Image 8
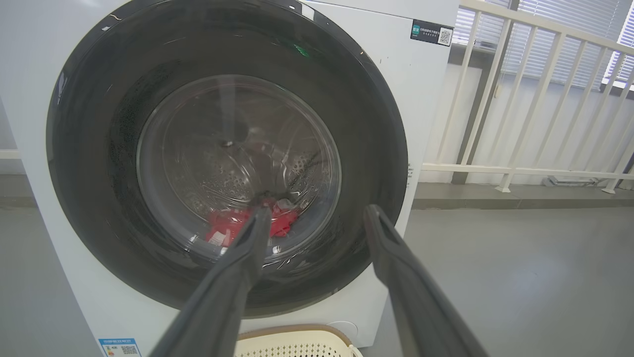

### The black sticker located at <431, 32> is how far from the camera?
roughly 13.0 in

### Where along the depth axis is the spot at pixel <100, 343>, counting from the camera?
roughly 17.2 in

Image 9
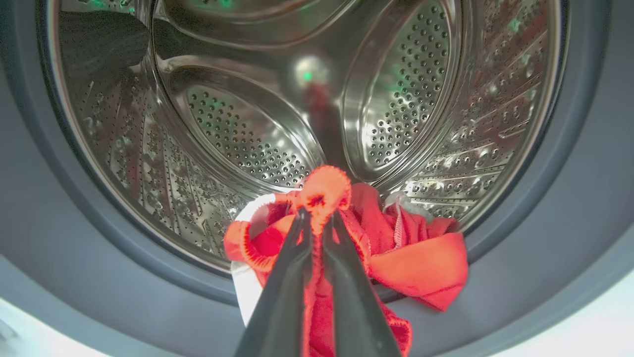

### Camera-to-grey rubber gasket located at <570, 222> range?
roughly 4.7 in

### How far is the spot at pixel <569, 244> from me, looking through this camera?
roughly 4.7 in

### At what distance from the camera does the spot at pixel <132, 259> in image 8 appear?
roughly 13.7 in

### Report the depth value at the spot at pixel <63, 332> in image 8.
roughly 22.5 in

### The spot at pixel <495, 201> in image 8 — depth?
roughly 57.9 in

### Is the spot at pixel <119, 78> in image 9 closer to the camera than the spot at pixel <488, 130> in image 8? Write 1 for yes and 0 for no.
1

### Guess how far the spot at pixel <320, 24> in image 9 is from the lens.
roughly 13.5 in

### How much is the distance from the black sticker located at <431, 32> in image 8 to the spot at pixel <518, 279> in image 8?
roughly 40.0 in

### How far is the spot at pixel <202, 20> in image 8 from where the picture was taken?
roughly 9.7 in

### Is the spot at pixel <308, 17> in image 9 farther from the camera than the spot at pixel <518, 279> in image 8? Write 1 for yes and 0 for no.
0

